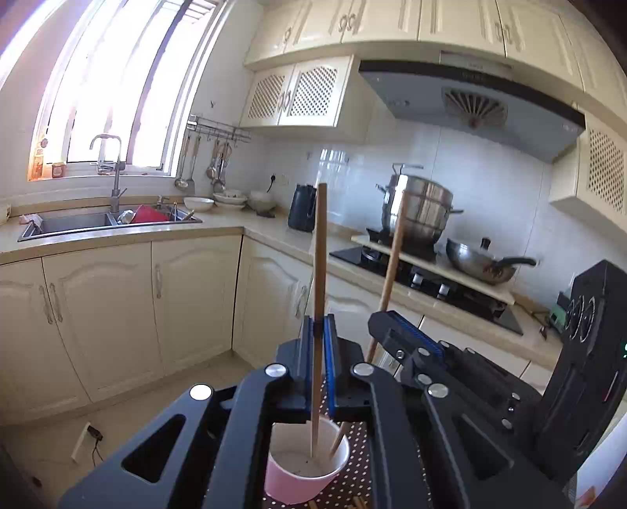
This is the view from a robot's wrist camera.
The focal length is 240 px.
the depth at the spot at pixel (149, 328) (centimetres)? Just the number.
77
Checking: how far is the steel pot at (421, 213) from my camera right now (centimetres)? Just the number.
83
What distance is there between the steel pot at (421, 213) and the cabinet doors at (114, 309) (centimetres)? Just the number.
118
Of the spot at pixel (290, 337) and the cabinet doors at (114, 309), which is a longer way from the camera?
spot at pixel (290, 337)
Find the real distance, not the image one, between the spot at pixel (252, 301) and the spot at pixel (363, 333). I need it in centimetres. Just the number.
55
